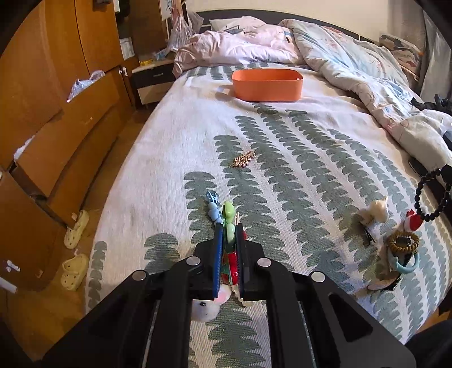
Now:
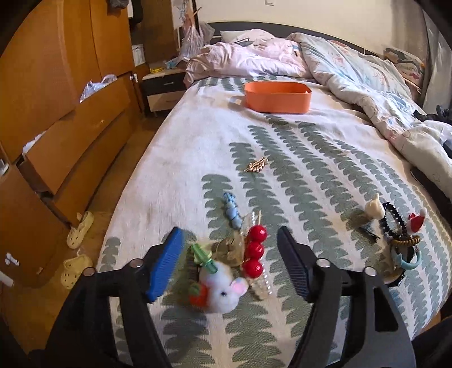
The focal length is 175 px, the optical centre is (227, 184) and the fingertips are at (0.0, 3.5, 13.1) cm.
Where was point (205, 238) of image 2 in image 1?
[186, 242]
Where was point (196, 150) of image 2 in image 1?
[180, 145]
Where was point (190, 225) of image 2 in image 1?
[172, 228]
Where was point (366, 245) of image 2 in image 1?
[360, 246]
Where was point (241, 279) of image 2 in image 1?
[221, 286]
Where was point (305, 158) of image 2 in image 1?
[296, 150]
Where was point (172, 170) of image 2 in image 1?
[155, 169]
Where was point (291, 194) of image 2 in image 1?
[279, 190]
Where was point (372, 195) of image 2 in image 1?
[368, 190]
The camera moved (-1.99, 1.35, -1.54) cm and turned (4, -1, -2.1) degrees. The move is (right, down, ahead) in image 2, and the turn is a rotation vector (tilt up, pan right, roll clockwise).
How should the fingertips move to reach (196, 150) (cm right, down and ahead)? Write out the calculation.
In image 1: (180, 145)
Lens distortion: too large to triangulate
Estimated depth ≈ 33.1 cm
Right of the camera ≈ -5.9 cm
Down from the camera ≈ -6.6 cm
Offset = (right, down, depth) − fingertips = (-5.9, -6.6, 33.1) − (0.0, 3.5, 13.1) = (-5.9, -10.1, 20.0) cm
If I closed now, would that point be between the fingertips? no
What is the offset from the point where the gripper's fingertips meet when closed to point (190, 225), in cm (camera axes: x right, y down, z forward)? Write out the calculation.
In image 1: (172, 228)
Lens distortion: too large to triangulate
Estimated depth ≈ 21.8 cm
Right of the camera ≈ -4.7 cm
Down from the camera ≈ 5.3 cm
Offset = (right, down, depth) − fingertips = (-4.7, 5.3, 21.8) − (0.0, 3.5, 13.1) = (-4.7, 1.8, 8.7) cm
If I closed now, would that point be between the fingertips? no
